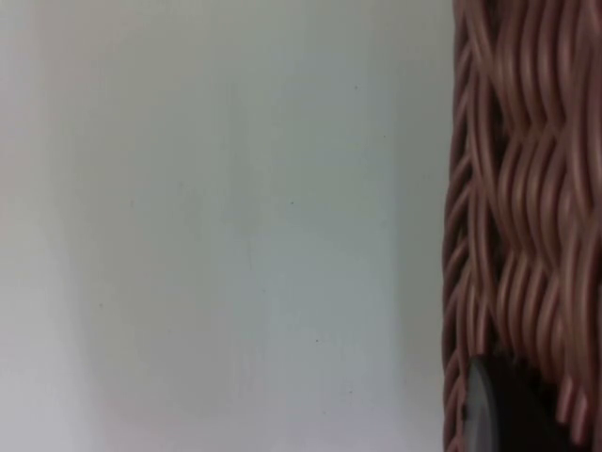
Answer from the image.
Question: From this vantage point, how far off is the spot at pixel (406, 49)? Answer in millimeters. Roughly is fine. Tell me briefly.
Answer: Roughly 276 mm from the viewpoint.

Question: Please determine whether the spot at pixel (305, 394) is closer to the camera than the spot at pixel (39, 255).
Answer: no

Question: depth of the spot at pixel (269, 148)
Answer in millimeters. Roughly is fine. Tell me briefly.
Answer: Roughly 254 mm from the viewpoint.

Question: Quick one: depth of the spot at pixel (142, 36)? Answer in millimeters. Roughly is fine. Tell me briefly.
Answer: About 231 mm.

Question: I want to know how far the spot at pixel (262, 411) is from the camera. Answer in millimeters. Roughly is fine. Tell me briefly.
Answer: Around 265 mm.

